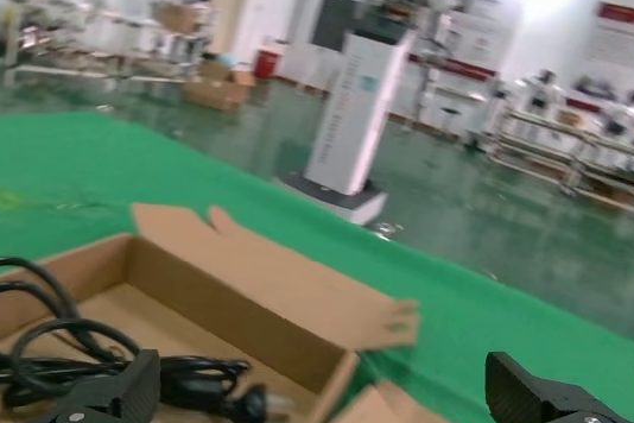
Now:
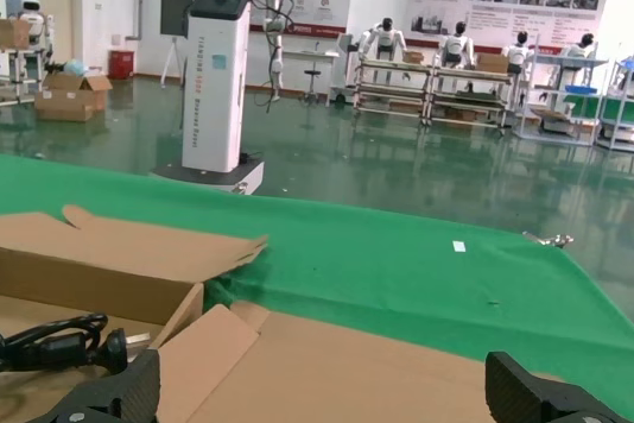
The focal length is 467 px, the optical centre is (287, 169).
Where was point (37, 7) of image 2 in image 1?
out of view
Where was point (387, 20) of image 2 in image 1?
[548, 73]
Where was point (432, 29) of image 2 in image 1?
[599, 92]
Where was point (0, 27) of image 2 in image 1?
[173, 12]
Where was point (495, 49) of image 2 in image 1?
out of view
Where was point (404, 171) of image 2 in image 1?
[527, 238]
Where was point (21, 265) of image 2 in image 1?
[169, 268]
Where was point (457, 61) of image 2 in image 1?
[621, 133]
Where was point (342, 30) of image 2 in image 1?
[492, 74]
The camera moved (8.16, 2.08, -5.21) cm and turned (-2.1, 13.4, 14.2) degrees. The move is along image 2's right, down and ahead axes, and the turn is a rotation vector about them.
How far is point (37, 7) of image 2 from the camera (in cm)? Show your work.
In image 1: out of view, so can't triangulate
Depth ≈ 516.8 cm
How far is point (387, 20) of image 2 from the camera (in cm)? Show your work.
In image 1: (548, 73)
Lens distortion: small
Without the rotation = (548, 73) rotated by (2.1, -13.4, -14.2) degrees = (392, 21)
Shift in x = 392 - 387 = 5 px, too small to triangulate
Depth ≈ 623.4 cm
